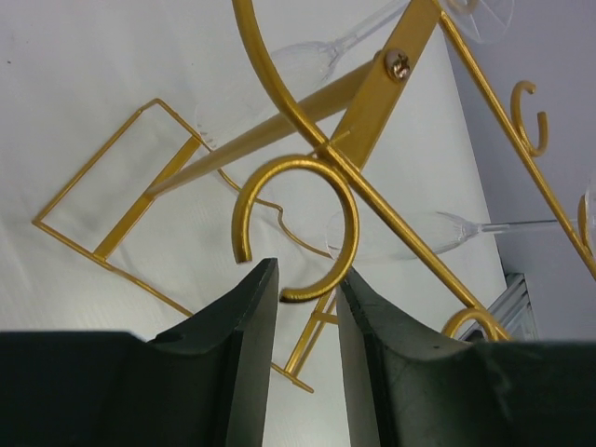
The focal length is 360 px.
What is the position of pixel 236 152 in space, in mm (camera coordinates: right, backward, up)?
(-35, -192, 38)

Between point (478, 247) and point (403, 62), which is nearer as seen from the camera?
point (403, 62)

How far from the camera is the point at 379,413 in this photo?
0.202ft

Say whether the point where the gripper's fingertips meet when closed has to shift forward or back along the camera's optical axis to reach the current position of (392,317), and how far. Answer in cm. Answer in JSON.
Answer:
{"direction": "back", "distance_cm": 6.1}

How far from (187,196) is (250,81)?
166 millimetres

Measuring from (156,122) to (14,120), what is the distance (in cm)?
12.1

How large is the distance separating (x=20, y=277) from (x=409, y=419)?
36.9 centimetres

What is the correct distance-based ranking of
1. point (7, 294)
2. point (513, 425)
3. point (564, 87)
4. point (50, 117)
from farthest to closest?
point (564, 87)
point (50, 117)
point (7, 294)
point (513, 425)

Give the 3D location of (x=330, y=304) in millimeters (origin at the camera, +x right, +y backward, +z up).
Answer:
(38, -501, -111)

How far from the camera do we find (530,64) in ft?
2.152

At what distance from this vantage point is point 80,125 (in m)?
0.343

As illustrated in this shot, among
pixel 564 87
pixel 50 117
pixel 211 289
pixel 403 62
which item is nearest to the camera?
pixel 403 62

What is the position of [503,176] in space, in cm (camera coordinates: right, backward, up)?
(41.2, -74.2, 9.8)

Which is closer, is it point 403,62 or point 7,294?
point 403,62

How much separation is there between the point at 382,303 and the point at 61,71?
15.00 inches

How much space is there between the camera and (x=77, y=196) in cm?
33.9

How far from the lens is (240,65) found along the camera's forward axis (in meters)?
0.442

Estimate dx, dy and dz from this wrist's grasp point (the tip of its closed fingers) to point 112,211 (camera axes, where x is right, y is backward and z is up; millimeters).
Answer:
(-188, -207, 31)

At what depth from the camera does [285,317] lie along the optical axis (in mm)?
465

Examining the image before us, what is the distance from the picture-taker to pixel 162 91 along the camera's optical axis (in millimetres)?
388

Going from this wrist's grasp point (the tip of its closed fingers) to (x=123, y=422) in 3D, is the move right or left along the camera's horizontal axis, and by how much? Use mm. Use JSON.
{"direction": "left", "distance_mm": 18}

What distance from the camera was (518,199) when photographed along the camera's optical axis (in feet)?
2.442

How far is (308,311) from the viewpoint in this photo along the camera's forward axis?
0.486m

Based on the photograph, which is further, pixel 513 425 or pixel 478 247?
pixel 478 247

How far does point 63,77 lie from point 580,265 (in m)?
0.895

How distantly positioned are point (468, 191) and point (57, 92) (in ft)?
2.212

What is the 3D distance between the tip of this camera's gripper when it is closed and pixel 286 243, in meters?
0.322
